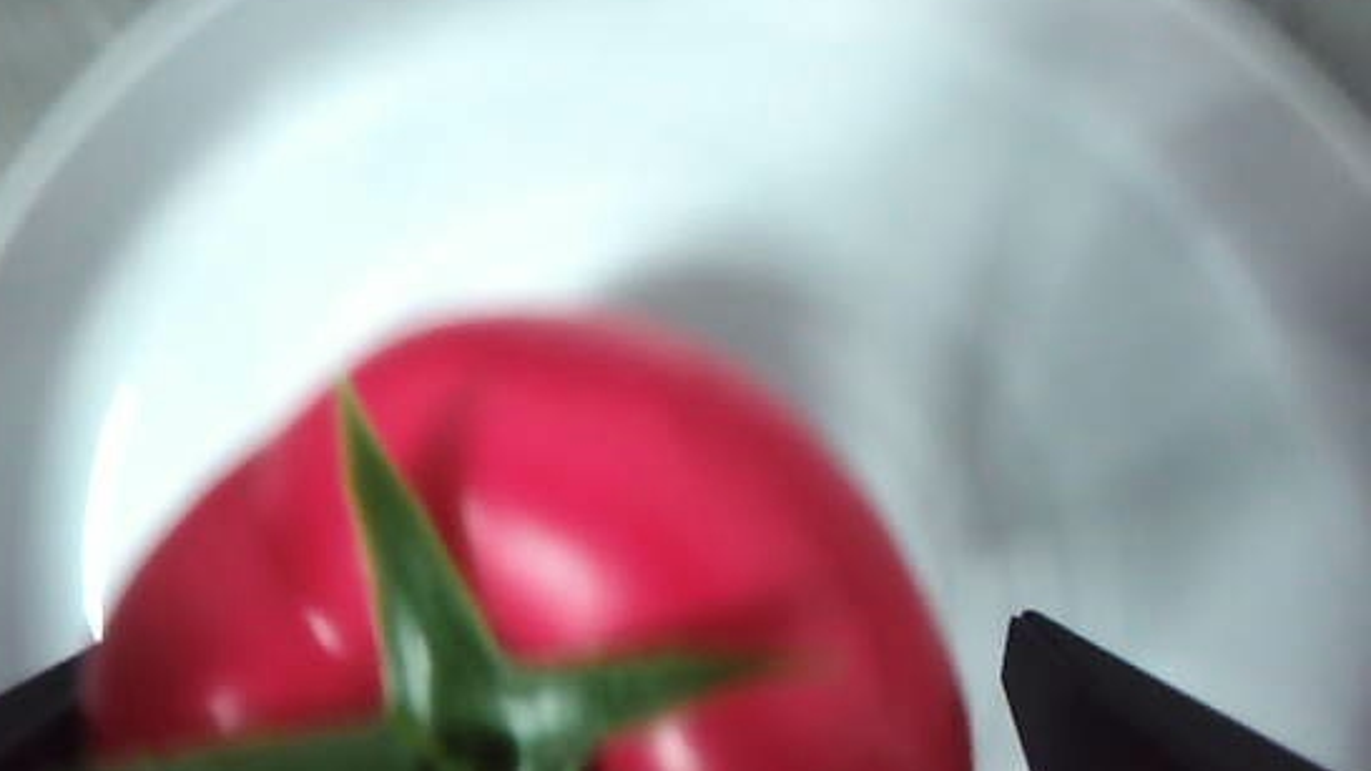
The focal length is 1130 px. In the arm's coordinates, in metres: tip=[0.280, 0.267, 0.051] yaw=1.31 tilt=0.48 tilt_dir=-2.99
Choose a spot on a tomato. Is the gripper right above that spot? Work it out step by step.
Tomato: pixel (631, 508)
Going straight down, the gripper lands at: (596, 652)
Error right in the picture ≈ 0.010 m
Error up in the picture ≈ 0.017 m
Picture right, in the arm's axes = (cos(yaw), sin(yaw)) = (cos(1.31), sin(1.31)) = (0.258, 0.966)
Picture up, in the arm's axes = (-sin(yaw), cos(yaw)) = (-0.966, 0.258)
Move = error right × picture right + error up × picture up = 0.010 × (0.258, 0.966) + 0.017 × (-0.966, 0.258) = (-0.014, 0.014) m
Target = tip + move = (0.280, 0.267) + (-0.014, 0.014) = (0.266, 0.281) m
Distance to move = √((-0.014)² + 0.014²) = 0.01980 m
Lined up (within 0.02 m)? 0.01980 < 0.02, so yes
